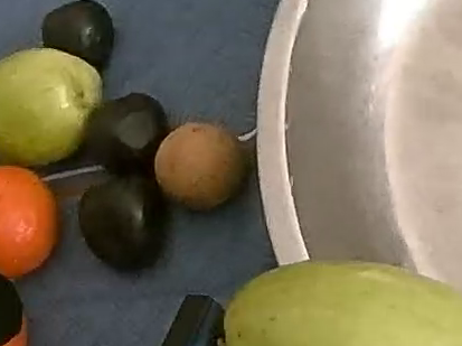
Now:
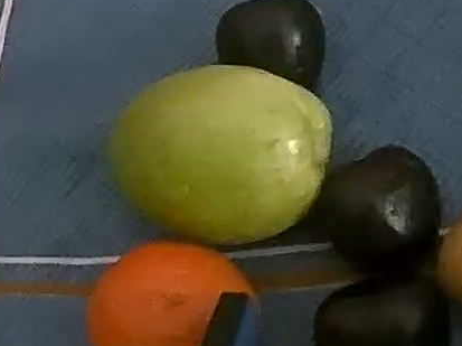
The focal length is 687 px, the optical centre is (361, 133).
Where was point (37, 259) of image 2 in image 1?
out of view
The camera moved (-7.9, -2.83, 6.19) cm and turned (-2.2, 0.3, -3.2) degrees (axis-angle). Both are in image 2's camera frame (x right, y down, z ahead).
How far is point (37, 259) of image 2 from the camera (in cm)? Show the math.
In image 1: out of view, so can't triangulate
Depth by eye ~ 16.4 cm
